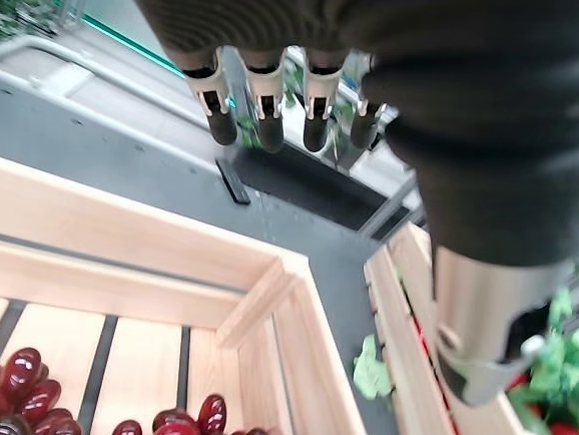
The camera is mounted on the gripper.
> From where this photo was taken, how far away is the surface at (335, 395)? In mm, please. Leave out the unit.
194
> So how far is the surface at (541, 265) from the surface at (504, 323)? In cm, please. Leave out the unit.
1.8
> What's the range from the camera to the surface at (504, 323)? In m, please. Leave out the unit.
0.069
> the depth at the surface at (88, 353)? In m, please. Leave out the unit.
0.231
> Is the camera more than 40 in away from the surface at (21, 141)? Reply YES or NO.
NO
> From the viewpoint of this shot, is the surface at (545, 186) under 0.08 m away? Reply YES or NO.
YES
